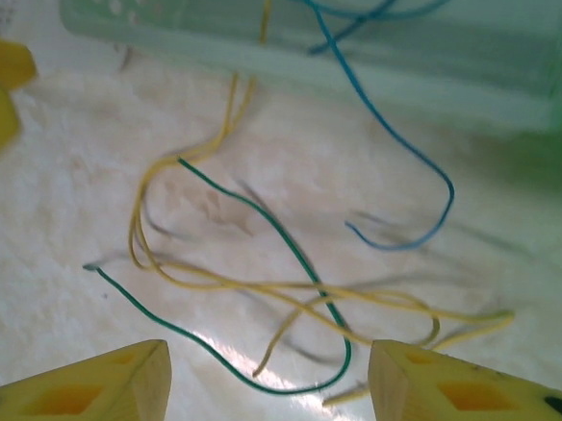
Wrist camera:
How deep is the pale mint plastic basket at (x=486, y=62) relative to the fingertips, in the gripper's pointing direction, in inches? 5.8 in.
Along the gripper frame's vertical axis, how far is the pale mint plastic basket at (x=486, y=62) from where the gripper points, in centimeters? Up 5.9 cm.
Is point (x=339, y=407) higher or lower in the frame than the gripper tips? Lower.
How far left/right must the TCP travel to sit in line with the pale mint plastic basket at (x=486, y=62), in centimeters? Right 11.7 cm.
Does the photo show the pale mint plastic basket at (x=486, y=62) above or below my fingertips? Above.
